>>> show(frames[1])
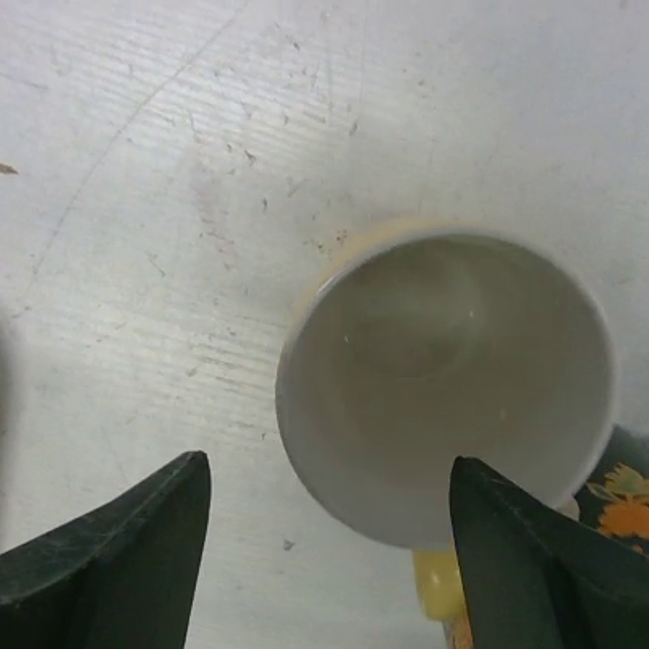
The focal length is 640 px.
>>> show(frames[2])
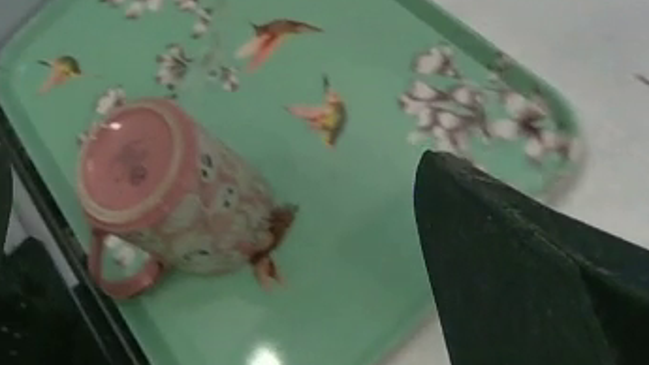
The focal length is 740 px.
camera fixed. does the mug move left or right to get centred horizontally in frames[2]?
Right
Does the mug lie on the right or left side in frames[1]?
Right
